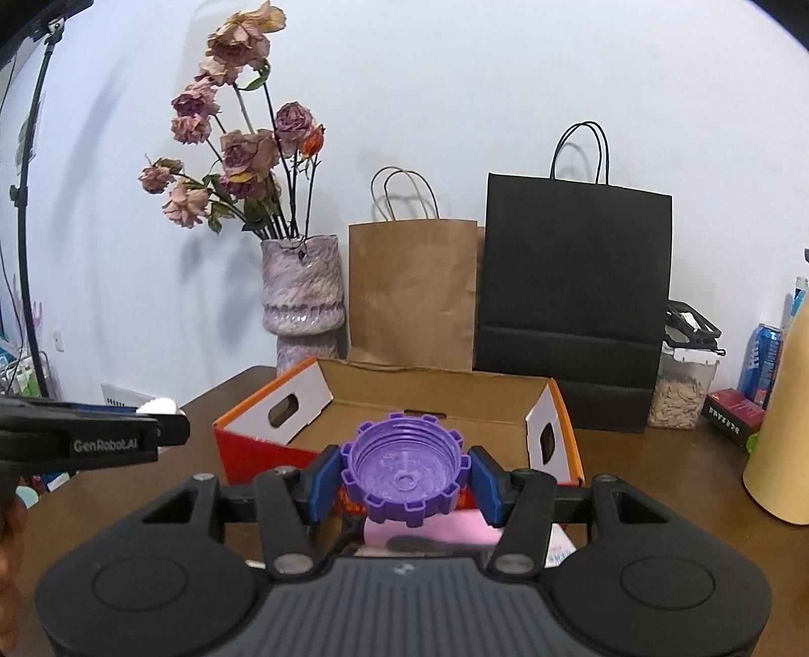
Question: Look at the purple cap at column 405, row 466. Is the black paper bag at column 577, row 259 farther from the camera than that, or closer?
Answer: farther

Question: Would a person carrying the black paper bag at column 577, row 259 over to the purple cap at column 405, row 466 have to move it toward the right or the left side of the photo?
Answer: left

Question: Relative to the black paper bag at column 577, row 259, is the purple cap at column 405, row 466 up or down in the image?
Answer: down

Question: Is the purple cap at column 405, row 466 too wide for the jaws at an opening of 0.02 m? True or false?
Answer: true

